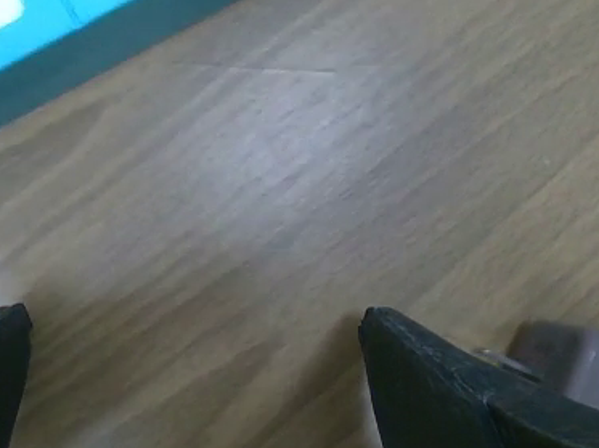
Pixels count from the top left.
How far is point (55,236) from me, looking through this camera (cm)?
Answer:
Approx. 15 cm
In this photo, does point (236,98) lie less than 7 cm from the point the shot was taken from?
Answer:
No
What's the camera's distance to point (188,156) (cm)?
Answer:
Approx. 16 cm
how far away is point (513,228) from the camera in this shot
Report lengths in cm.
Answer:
Approx. 17 cm
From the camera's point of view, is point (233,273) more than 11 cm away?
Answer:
Yes
